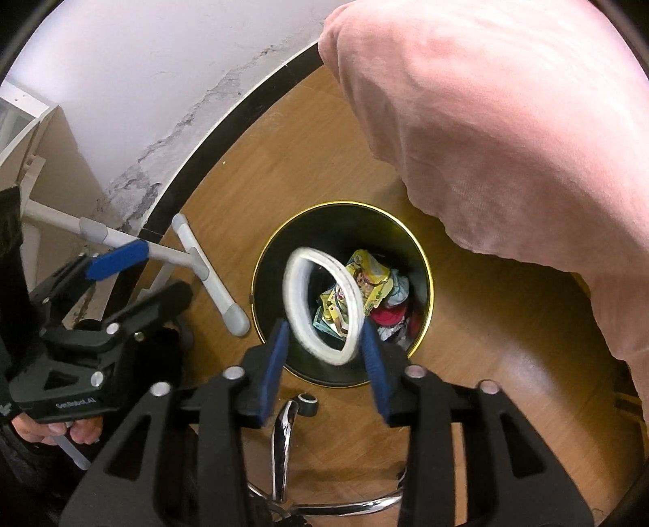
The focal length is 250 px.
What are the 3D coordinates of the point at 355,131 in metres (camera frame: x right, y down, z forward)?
(0.090, -0.400, 0.658)

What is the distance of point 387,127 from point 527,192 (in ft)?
0.679

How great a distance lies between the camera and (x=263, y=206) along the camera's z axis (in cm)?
70.3

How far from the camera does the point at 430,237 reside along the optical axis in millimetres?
539

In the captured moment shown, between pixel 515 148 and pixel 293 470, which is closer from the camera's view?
pixel 515 148

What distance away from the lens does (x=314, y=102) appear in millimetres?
738

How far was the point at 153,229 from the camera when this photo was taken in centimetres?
80.0

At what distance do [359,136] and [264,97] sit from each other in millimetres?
425

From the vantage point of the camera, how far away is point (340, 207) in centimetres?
34.5

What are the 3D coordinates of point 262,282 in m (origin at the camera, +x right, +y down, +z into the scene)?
(-0.096, 0.024, 0.372)

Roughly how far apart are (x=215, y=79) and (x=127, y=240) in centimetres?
57.5

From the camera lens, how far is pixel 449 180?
0.239 m

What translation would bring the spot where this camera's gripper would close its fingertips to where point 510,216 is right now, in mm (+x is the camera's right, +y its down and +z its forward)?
(188, -87, 71)

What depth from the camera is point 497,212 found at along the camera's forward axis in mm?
209

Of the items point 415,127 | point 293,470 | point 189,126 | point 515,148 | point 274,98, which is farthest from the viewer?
point 274,98

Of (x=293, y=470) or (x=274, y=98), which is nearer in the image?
(x=293, y=470)

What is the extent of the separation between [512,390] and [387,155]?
580mm

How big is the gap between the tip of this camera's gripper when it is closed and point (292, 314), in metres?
0.024

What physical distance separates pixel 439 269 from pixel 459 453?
465 mm

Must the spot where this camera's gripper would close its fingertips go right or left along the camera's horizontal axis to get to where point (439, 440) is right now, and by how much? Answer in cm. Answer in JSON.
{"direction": "right", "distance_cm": 2.9}

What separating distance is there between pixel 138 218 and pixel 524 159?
1.049 metres

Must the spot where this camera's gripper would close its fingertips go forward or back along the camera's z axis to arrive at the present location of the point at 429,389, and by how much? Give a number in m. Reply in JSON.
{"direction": "back", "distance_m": 0.060}

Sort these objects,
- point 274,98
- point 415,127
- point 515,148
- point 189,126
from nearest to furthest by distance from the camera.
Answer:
point 515,148 → point 415,127 → point 189,126 → point 274,98

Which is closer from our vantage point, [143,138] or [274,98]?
[143,138]

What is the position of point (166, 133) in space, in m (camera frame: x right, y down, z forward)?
(-0.518, -0.433, 0.605)

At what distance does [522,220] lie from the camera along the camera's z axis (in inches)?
7.60

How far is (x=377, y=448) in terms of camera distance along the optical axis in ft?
1.565
